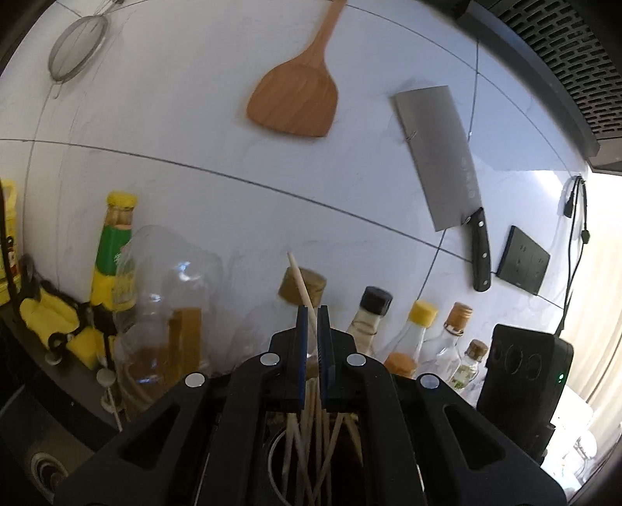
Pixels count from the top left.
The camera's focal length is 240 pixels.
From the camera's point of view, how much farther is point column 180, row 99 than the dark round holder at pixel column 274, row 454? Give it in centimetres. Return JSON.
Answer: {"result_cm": 9.7}
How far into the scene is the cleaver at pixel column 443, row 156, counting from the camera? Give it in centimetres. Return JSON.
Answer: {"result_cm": 24.5}
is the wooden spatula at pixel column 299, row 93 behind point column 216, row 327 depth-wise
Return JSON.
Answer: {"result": false}
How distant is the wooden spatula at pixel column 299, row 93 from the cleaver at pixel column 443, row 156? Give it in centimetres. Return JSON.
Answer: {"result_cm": 18.6}
